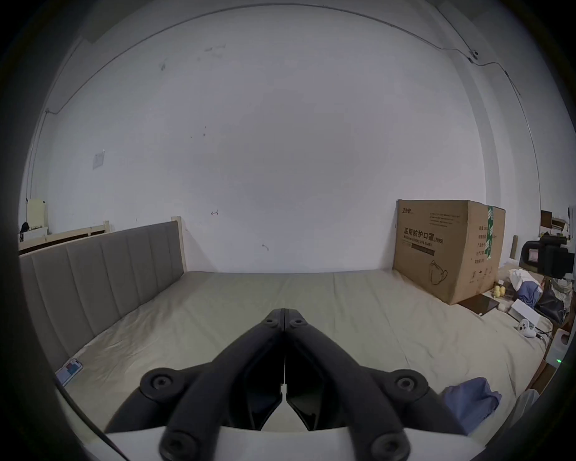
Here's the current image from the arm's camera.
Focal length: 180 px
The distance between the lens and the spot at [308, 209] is 109.8 cm.
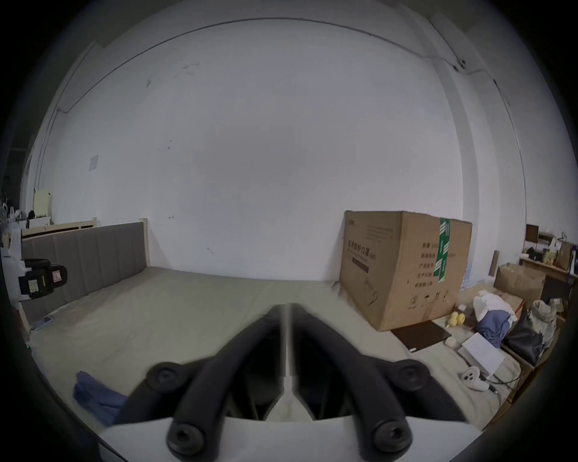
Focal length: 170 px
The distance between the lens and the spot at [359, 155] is 107.8 cm.
